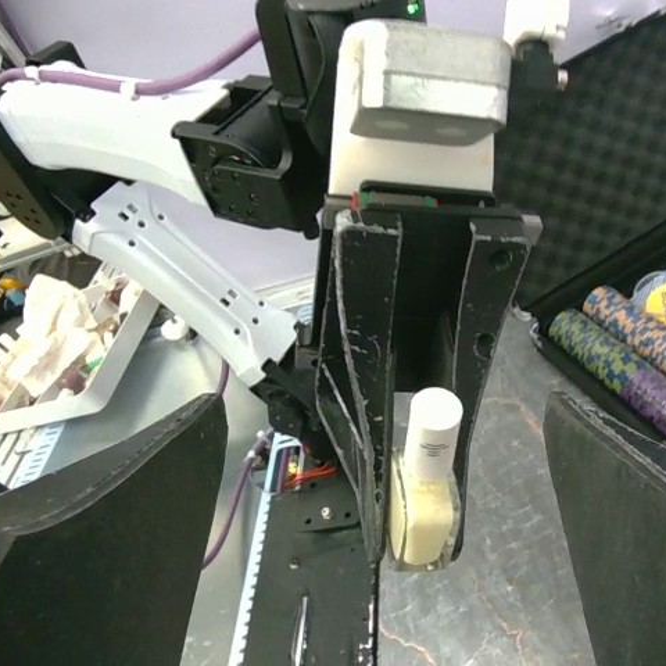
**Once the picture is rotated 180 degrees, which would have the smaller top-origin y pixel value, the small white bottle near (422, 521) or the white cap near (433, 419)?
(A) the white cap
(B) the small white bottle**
(B)

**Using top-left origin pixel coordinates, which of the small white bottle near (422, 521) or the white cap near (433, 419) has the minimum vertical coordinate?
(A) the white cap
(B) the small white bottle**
(A)

